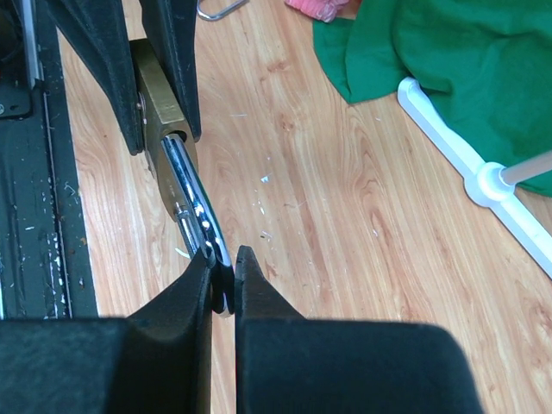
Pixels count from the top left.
Q: If I'm looking through this camera, how far away is the point at (242, 74)? Tell me briefly.
A: About 507 mm.
Q: the depth at the point at (354, 89)? Tell me briefly.
A: It's about 528 mm away.
Q: How far is the point at (142, 273) from me, looking through this camera? Tell me briefly.
A: 416 mm from the camera.
